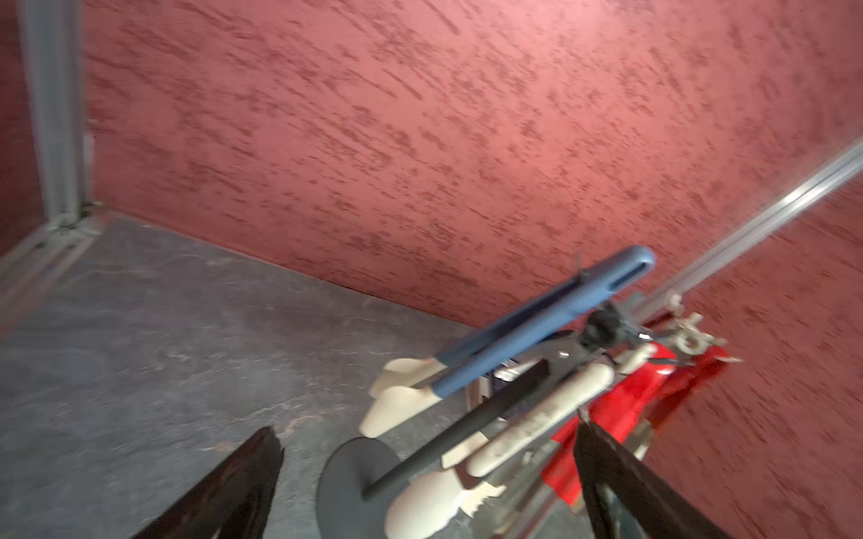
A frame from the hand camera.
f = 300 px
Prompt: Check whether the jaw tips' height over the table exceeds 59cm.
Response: no

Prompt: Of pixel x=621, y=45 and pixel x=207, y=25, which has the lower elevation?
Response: pixel x=207, y=25

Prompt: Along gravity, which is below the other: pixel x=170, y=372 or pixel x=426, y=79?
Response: pixel x=170, y=372

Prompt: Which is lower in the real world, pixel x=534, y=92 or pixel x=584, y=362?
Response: pixel x=584, y=362

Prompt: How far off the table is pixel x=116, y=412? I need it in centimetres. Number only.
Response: 0.0

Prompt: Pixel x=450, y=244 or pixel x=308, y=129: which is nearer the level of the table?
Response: pixel x=450, y=244

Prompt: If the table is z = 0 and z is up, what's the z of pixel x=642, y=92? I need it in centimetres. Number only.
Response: 56.4

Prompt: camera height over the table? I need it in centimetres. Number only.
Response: 46.1

